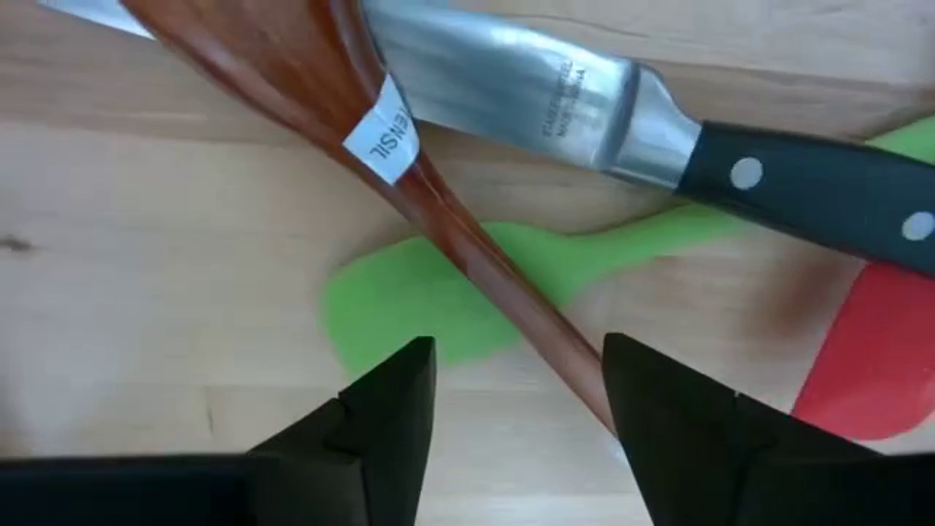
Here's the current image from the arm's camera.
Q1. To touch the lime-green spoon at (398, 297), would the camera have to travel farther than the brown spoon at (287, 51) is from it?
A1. Yes

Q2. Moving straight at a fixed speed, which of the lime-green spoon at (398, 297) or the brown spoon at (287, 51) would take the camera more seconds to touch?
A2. The lime-green spoon

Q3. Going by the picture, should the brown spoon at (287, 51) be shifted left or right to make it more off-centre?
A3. Left

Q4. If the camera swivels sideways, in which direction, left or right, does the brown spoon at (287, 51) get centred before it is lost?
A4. Left

